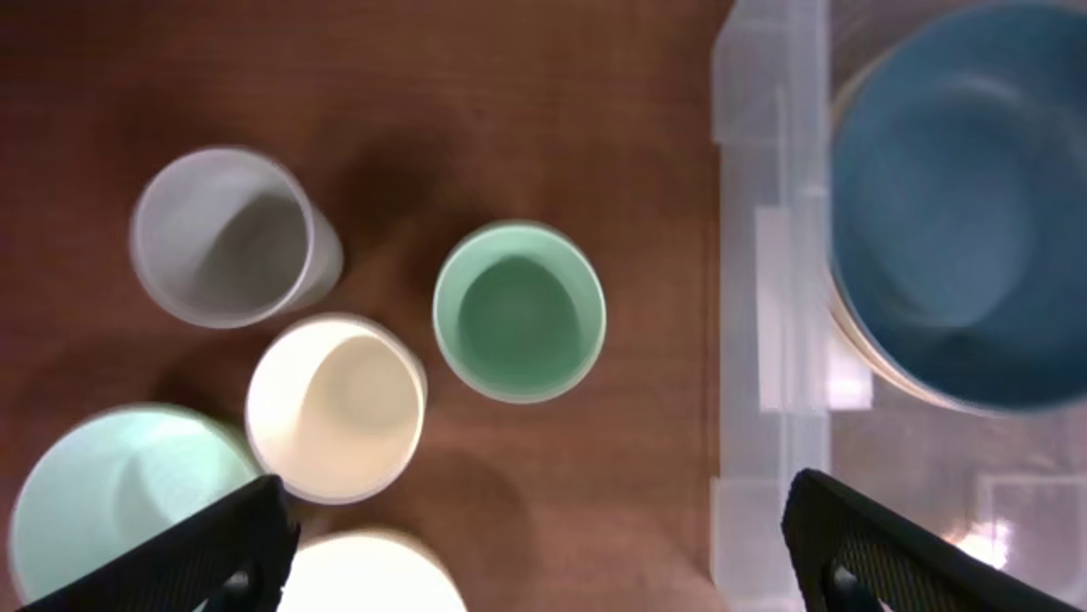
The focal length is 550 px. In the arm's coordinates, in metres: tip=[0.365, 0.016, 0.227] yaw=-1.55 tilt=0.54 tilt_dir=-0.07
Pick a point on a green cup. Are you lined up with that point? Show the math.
Green cup: at (518, 294)
Spot straight below the gripper: (522, 396)
Gap right in the image ≈ -0.003 m
Gap up in the image ≈ 0.059 m
Image right, in the arm's axes = (cos(yaw), sin(yaw)) = (cos(-1.55), sin(-1.55)) = (0.021, -1.000)
Image up, in the arm's axes = (-sin(yaw), cos(yaw)) = (1.000, 0.021)
Move = gap right × image right + gap up × image up = -0.003 × (0.021, -1.000) + 0.059 × (1.000, 0.021) = (0.059, 0.004) m
Goal = tip + move = (0.365, 0.016) + (0.059, 0.004) = (0.424, 0.020) m
Length of the move = √(0.059² + 0.004²) = 0.059 m
Lined up (within 0.02 m)? 0.059 ≥ 0.02, so no
